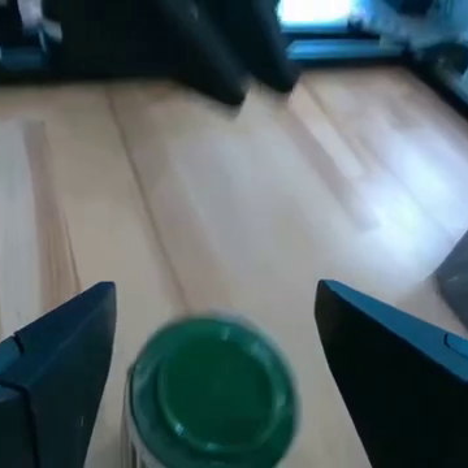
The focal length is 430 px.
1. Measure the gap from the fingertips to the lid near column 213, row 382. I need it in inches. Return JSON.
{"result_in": 0.8}
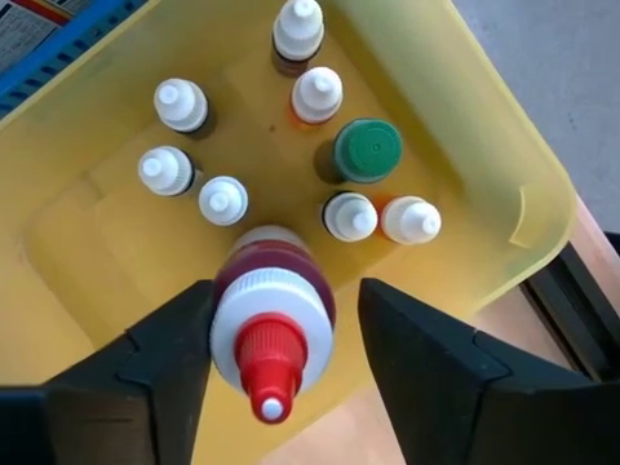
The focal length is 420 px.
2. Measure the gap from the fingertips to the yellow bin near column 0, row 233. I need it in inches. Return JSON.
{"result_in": 5.4}
